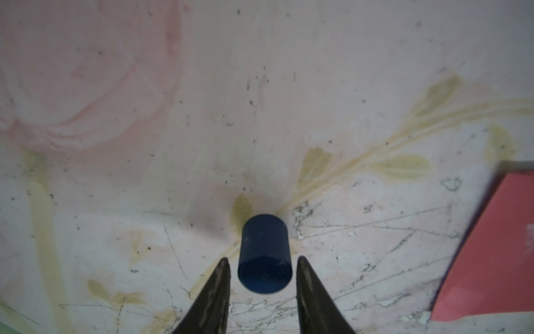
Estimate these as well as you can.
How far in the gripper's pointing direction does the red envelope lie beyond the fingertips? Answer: 11 millimetres.
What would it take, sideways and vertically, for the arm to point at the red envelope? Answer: 135 millimetres right / 19 millimetres down.
